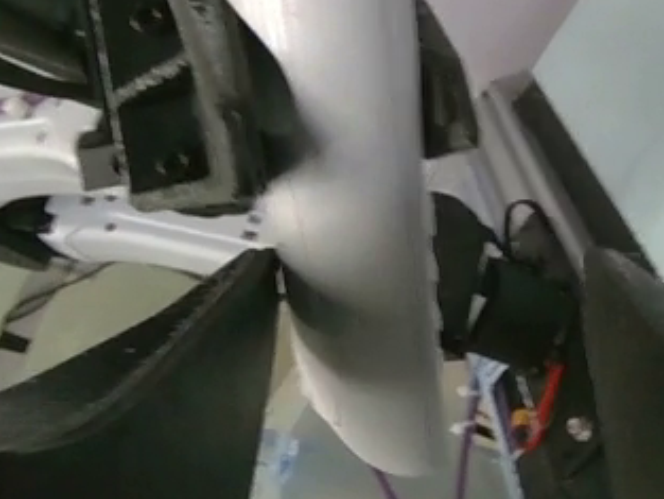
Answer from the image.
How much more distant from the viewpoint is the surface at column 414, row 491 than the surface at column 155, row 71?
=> 492 mm
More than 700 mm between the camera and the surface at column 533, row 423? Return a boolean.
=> false
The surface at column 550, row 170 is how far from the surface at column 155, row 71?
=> 506 mm
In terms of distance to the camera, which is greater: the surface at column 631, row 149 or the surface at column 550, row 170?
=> the surface at column 550, row 170
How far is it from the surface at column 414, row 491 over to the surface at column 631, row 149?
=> 317 mm
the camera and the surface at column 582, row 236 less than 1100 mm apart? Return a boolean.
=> true
